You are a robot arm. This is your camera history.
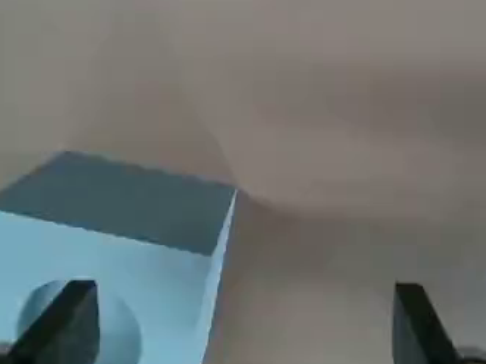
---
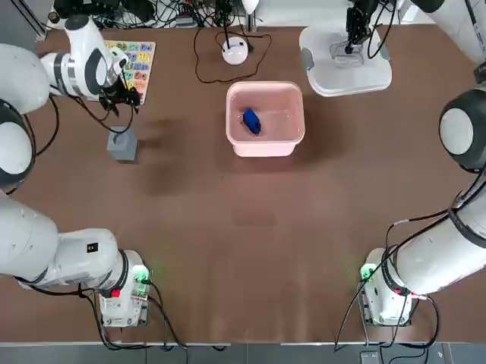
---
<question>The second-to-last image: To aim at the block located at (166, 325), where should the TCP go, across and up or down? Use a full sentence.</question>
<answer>You point straight at the block located at (166, 325) after moving 35 mm left and 37 mm down.</answer>
